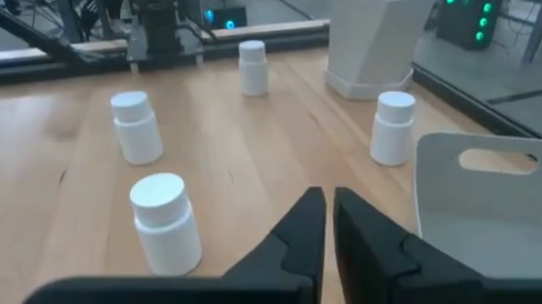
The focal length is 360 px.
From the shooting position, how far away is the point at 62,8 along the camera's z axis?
167.4 cm

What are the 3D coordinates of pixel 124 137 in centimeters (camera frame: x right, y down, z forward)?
(-14.8, -1.5, 37.8)

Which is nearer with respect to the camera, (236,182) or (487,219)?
(487,219)

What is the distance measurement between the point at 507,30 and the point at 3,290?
4.04m

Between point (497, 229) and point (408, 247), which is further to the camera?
point (497, 229)

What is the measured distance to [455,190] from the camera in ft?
0.97

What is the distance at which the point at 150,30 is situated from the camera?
612 millimetres

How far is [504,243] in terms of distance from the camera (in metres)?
0.28

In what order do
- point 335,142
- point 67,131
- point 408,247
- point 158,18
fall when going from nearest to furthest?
point 408,247 → point 335,142 → point 67,131 → point 158,18

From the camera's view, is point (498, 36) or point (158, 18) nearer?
point (158, 18)

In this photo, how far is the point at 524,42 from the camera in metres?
3.07

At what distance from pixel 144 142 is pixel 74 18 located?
5.297ft

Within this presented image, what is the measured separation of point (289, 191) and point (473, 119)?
0.27 metres

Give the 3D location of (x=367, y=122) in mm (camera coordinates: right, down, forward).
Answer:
(123, -38, 454)

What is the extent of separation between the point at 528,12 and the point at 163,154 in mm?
3806

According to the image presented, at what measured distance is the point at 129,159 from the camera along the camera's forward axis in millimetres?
394

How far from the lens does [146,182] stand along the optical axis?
0.851 ft

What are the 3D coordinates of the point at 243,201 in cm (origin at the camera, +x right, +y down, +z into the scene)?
(-2.5, 4.6, 34.1)

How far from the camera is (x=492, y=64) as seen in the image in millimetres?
2913

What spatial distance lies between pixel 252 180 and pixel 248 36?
421 mm

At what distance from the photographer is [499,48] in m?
3.23

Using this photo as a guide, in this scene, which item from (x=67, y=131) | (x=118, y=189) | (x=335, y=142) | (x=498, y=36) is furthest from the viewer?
(x=498, y=36)

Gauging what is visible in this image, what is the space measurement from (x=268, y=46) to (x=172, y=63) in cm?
17.7
